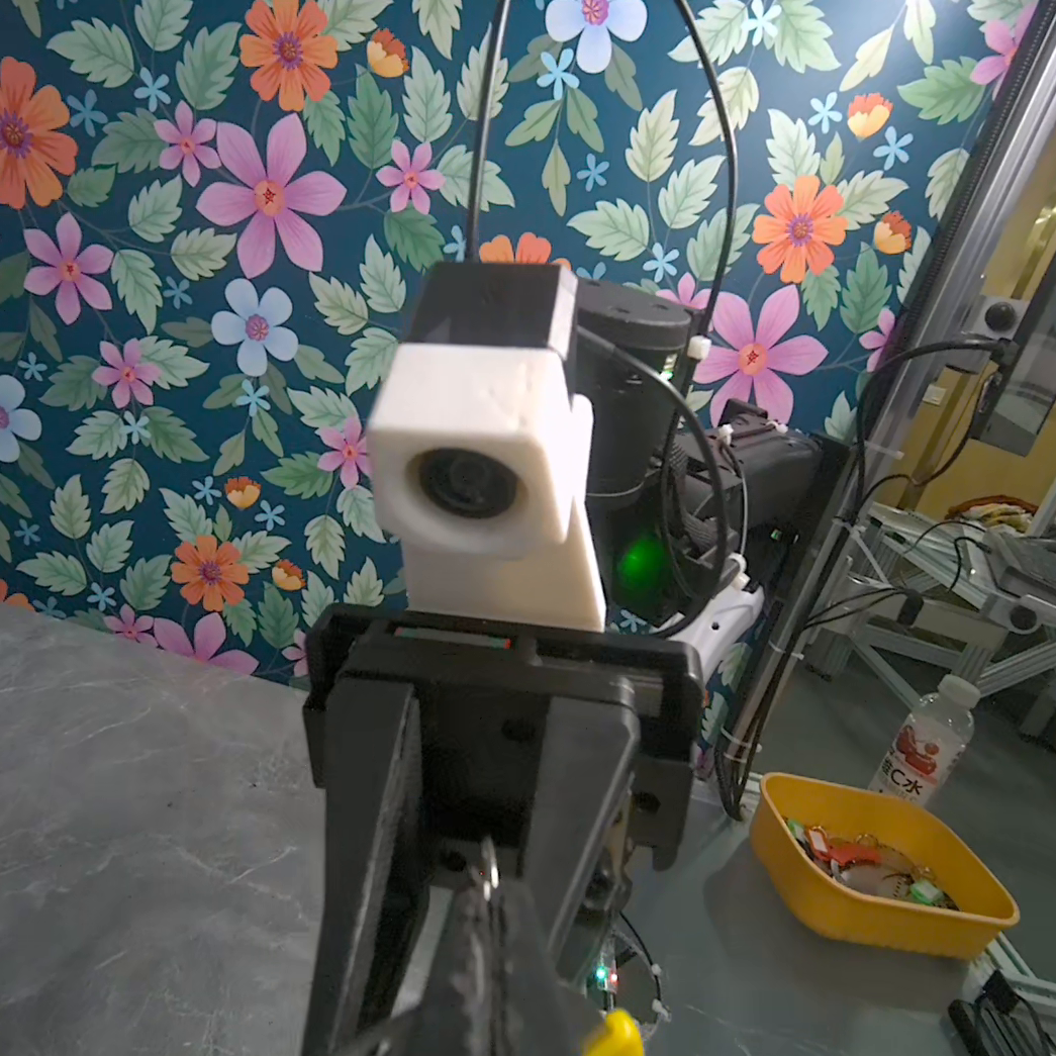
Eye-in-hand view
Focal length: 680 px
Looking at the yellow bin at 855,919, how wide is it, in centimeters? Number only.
26.1
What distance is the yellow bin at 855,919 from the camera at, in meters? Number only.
0.635
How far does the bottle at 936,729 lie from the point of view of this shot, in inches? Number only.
32.1
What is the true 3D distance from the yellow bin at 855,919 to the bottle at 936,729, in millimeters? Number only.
289
